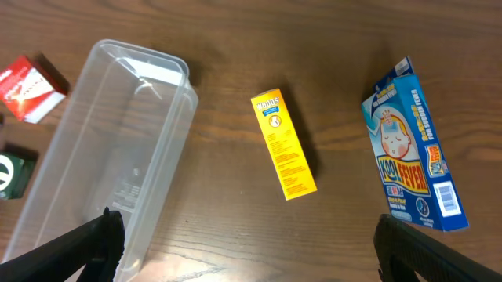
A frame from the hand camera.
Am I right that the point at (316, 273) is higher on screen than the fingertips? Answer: no
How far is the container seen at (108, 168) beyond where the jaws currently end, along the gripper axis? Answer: about 27 cm
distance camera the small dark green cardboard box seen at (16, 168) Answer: about 38 cm
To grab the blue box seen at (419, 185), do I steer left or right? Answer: right
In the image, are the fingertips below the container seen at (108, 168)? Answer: yes
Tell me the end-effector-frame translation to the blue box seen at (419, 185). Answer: 19 cm to the right; 9 cm down; 17 cm forward
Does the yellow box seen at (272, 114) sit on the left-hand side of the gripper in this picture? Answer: no
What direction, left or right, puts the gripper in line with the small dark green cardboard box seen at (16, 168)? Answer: left
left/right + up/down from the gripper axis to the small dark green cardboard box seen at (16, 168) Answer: 35 cm to the left; 12 cm down
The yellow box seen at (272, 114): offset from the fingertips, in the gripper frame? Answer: 3 cm to the right; 4 cm down; 25 cm forward
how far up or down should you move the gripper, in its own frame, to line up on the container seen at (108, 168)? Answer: 13 cm down
